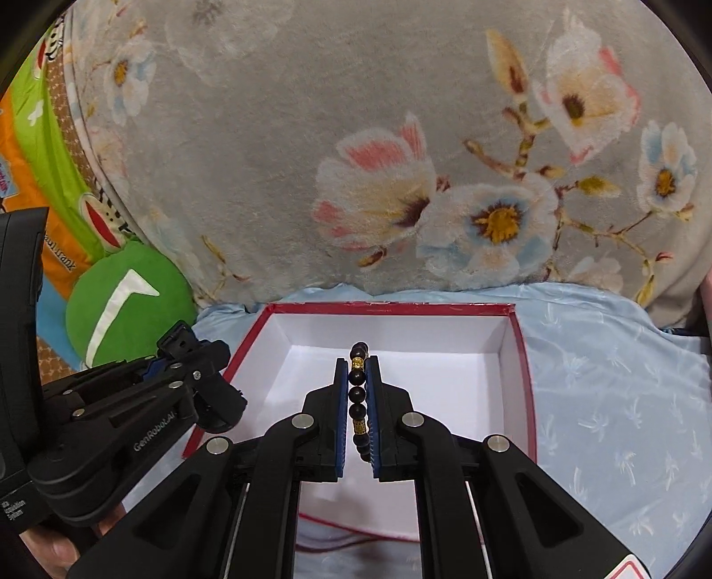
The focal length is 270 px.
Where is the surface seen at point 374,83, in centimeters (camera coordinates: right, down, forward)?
(1.7, -22.7, 22.6)

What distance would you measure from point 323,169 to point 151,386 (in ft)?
1.004

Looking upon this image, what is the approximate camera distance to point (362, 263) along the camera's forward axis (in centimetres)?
43.3

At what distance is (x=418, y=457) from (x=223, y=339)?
0.493m

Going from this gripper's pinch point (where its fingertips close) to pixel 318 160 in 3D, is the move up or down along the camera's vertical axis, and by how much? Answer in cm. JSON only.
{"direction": "up", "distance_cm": 20.8}

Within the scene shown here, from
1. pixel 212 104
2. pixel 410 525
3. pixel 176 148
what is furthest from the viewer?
pixel 176 148

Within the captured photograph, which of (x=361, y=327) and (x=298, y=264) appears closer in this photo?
(x=361, y=327)

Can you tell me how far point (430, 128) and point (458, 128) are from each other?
0.108 feet

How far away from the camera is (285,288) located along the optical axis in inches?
19.94

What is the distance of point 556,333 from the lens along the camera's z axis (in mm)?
317

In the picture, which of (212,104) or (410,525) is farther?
(212,104)

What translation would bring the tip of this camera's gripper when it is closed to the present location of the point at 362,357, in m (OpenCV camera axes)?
(0.001, -0.009, 0.000)

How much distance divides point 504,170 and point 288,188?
280mm

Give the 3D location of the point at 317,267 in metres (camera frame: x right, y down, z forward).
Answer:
(-0.069, -0.053, 0.463)

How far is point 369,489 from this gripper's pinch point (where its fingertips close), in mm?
200

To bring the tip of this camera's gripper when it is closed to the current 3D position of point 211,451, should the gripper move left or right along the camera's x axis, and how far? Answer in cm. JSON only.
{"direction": "left", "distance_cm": 4.1}

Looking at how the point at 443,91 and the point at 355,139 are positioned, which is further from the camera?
the point at 355,139

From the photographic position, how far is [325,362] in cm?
39.3

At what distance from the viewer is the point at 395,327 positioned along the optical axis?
1.131ft

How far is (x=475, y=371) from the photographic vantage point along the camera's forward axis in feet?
1.065

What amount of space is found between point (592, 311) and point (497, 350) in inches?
7.39

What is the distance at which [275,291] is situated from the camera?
515 millimetres

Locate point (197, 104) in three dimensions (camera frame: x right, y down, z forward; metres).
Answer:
(-0.217, -0.264, 0.258)

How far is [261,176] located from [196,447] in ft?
1.144

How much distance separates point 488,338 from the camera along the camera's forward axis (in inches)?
12.51

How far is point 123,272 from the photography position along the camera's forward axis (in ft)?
1.511

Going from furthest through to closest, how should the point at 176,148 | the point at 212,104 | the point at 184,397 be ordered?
the point at 176,148 → the point at 212,104 → the point at 184,397
